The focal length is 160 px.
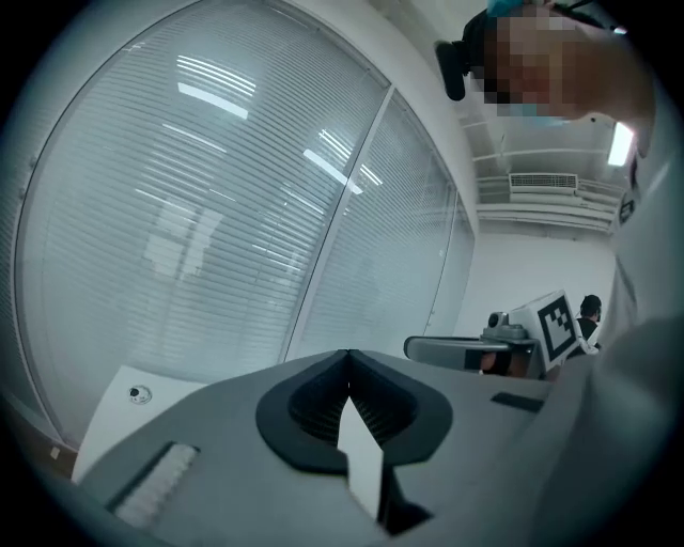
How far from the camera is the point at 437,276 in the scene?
1.162 m

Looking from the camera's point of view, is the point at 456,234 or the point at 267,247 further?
the point at 456,234

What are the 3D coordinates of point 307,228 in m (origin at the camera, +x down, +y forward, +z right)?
(-0.147, 0.520, -0.116)

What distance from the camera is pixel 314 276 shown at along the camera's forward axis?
51.3 centimetres

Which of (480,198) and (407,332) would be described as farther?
(480,198)

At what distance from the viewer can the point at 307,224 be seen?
1.700ft

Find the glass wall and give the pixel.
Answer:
(215, 215)

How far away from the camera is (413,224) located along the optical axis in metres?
0.875

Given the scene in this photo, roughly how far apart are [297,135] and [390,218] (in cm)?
53.7

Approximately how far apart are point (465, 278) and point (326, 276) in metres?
2.053

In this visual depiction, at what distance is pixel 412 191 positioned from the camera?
83.9 centimetres

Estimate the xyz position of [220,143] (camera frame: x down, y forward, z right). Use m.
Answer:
(-0.358, 0.312, -0.337)

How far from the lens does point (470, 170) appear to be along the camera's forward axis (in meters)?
1.597

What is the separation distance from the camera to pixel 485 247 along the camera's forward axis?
191.1 cm

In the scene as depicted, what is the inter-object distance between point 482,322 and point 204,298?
2656mm

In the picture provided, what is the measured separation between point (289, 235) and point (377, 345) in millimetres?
722

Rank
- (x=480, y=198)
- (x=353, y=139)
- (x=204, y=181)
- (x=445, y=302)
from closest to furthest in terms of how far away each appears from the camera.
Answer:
(x=204, y=181) < (x=353, y=139) < (x=445, y=302) < (x=480, y=198)

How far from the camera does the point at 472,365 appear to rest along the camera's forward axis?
110 millimetres
